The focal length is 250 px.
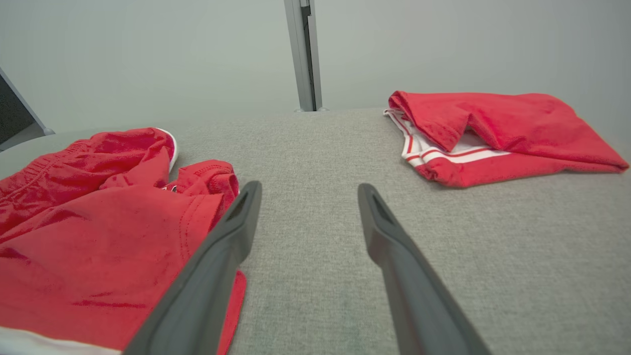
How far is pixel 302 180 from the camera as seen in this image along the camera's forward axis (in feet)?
0.799

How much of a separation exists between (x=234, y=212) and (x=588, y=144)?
33.4 cm

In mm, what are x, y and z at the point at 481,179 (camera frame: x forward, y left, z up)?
(217, -148, -1)

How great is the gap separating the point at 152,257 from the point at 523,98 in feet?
1.343

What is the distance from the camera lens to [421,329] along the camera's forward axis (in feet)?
0.190

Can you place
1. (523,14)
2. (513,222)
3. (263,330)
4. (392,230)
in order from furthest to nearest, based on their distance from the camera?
(523,14) → (513,222) → (263,330) → (392,230)

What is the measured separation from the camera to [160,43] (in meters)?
0.625

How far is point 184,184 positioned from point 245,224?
134mm

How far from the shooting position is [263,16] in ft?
1.841

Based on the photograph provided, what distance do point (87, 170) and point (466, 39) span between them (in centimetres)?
71.4

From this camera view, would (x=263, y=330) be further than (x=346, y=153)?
No

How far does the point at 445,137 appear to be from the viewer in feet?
0.752

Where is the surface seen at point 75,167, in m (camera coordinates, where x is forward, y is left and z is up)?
(0.232, 0.238, 0.010)

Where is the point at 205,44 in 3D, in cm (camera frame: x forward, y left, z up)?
(61.6, 28.1, 34.0)

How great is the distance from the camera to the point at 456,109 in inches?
9.58

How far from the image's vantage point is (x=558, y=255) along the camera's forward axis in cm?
16.2

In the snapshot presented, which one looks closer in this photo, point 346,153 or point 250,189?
point 250,189

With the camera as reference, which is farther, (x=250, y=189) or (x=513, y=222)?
(x=513, y=222)

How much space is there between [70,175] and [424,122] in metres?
0.355

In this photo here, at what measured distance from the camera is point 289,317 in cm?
14.9

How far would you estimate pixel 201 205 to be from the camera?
16.0 centimetres

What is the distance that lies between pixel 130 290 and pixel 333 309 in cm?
12.6

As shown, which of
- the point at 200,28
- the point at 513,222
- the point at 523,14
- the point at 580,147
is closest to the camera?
the point at 513,222
